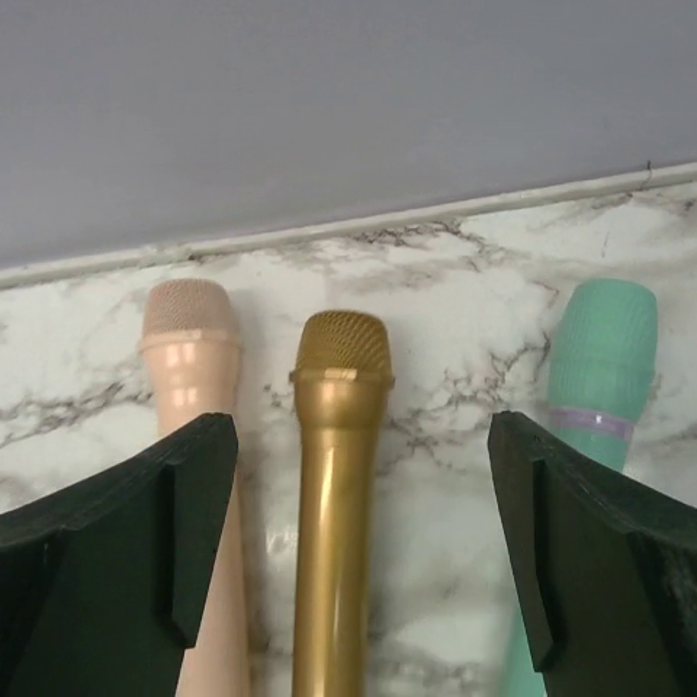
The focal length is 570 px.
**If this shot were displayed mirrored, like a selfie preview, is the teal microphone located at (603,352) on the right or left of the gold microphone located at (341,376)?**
Left.

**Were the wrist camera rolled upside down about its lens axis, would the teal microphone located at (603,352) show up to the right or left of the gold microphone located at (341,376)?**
Left.

